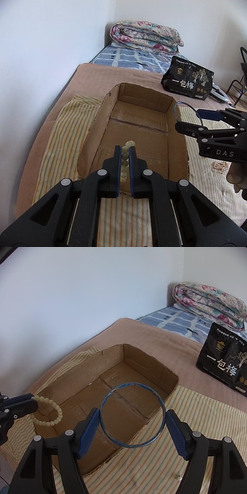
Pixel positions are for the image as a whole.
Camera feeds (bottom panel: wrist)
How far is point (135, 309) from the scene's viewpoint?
0.602m

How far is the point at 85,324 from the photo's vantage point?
1.341 ft

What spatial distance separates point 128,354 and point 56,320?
25.6 cm

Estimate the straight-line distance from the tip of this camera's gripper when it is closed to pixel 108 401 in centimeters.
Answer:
12.1

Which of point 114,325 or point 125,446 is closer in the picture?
point 125,446

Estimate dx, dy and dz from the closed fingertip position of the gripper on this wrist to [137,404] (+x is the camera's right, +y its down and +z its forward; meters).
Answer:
(0.018, 0.023, 0.106)

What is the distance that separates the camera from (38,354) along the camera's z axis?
0.977 ft

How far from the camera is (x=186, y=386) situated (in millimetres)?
263

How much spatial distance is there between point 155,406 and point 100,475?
176 mm

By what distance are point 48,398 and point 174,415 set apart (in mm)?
234

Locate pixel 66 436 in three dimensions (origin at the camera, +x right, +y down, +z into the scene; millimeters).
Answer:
(-43, 47, 68)

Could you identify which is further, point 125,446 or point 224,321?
point 224,321

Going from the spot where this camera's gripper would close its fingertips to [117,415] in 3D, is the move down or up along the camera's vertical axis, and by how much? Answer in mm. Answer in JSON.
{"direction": "down", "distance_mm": 42}

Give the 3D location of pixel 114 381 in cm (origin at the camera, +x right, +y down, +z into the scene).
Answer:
(-2.1, 2.5, 27.3)

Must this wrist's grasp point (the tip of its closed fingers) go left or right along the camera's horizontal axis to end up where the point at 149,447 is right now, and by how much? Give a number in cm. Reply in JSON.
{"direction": "right", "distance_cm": 3.5}

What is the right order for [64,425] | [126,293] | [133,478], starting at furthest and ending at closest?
[126,293]
[64,425]
[133,478]

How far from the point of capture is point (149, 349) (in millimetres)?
376

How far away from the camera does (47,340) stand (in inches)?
12.12

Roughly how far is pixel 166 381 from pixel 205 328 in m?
0.616

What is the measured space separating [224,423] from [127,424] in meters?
0.232

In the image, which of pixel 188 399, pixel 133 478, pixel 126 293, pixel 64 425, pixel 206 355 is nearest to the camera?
pixel 133 478

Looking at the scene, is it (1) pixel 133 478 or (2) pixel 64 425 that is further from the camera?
(2) pixel 64 425

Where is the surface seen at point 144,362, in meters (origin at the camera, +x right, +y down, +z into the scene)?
(0.047, -0.019, 0.265)

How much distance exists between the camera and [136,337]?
0.438 metres

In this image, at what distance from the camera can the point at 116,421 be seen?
207 mm

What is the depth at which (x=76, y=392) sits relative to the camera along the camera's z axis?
255 millimetres

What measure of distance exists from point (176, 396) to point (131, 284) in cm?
55.7
